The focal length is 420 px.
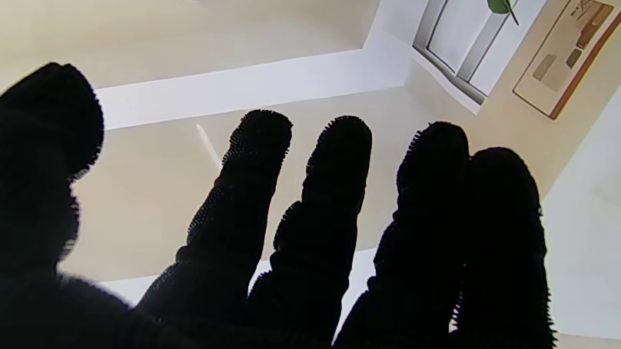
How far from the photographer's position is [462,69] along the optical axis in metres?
0.532

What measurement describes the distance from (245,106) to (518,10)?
0.343 meters

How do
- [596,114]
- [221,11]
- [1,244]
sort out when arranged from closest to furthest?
[1,244] < [221,11] < [596,114]

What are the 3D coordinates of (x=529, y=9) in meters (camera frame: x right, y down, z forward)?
(0.257, -0.195, 0.508)

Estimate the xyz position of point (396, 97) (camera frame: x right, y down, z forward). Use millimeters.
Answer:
(101, -92, 504)

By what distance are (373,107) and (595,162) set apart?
274mm

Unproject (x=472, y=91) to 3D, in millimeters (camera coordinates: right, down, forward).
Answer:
(200, -104, 539)

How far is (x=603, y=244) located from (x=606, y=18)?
0.259 metres

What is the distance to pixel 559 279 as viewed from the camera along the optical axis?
543 millimetres

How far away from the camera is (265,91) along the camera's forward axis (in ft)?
1.592

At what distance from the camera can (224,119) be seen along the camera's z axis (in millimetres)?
490

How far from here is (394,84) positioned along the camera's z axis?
500 mm

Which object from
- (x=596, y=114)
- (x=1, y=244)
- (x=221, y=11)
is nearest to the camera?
(x=1, y=244)

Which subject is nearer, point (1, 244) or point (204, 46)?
point (1, 244)

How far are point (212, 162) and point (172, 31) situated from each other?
16.2 centimetres

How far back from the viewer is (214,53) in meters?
0.476

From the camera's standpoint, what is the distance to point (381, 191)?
52.2 cm

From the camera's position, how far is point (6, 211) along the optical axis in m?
0.060

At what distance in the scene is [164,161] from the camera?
499mm

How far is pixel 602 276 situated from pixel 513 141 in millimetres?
180

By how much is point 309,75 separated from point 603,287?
416 millimetres

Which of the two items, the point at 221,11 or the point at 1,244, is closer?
the point at 1,244
